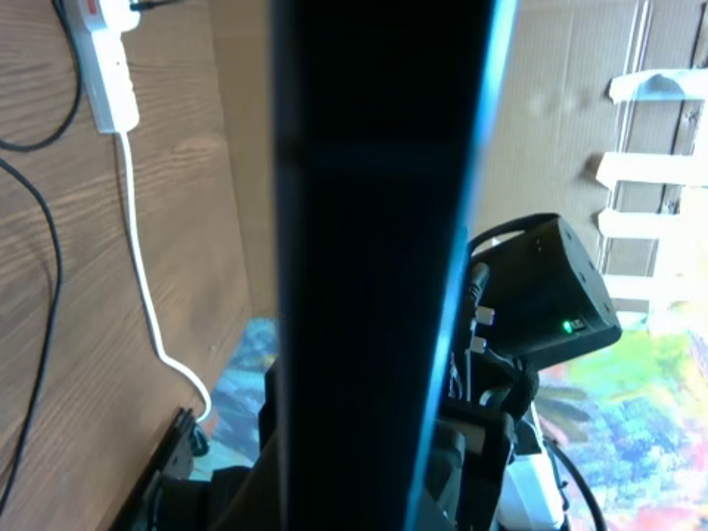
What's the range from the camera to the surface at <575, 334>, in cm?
Looks like 23 cm.
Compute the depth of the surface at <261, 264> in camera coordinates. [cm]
Around 104 cm.
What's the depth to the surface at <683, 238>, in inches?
Its depth is about 39 in.
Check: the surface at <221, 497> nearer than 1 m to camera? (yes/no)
yes
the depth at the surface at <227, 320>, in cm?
It's about 91 cm away.
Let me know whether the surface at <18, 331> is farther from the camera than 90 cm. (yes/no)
no
